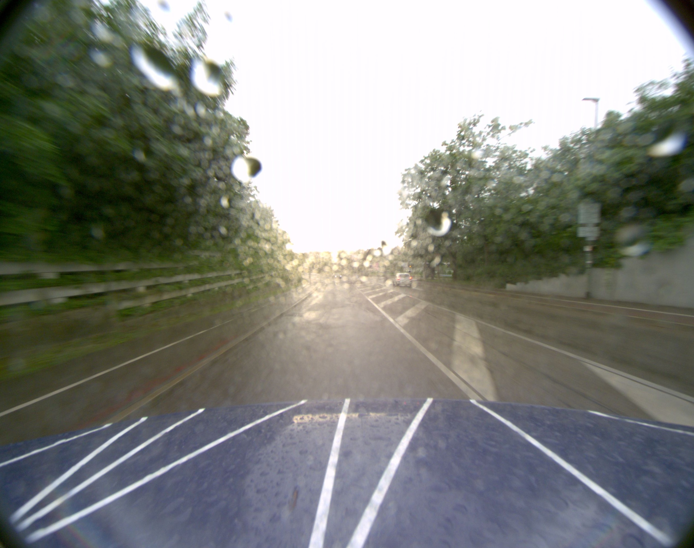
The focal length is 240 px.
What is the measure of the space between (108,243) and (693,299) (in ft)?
61.7

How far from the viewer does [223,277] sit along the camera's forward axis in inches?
580

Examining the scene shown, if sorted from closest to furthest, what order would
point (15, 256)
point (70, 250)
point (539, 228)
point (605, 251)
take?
point (15, 256) < point (70, 250) < point (605, 251) < point (539, 228)

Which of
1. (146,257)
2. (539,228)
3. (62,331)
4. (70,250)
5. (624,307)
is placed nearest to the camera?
(62,331)

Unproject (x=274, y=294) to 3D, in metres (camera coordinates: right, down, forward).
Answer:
(-5.98, 1.45, 19.74)

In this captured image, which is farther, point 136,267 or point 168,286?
point 168,286

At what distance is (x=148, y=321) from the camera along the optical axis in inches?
316

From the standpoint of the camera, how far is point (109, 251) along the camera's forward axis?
7956mm

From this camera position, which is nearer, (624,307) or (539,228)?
(624,307)

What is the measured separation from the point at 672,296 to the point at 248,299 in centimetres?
1900

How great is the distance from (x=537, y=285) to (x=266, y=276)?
19852mm

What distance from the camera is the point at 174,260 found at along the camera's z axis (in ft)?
32.8

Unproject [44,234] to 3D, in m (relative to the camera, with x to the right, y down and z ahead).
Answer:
(-6.05, -0.84, 4.85)

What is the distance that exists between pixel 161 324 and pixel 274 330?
4.26 meters

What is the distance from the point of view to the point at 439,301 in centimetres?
1365

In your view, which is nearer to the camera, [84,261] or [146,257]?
[84,261]

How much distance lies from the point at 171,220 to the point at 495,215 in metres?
19.2

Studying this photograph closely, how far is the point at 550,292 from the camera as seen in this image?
500 inches

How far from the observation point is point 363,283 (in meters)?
36.3

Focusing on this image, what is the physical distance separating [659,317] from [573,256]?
4681 mm

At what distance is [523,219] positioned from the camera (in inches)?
528

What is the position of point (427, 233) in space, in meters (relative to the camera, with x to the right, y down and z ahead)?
(9.11, -4.97, 27.87)

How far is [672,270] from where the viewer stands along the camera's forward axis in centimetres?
786
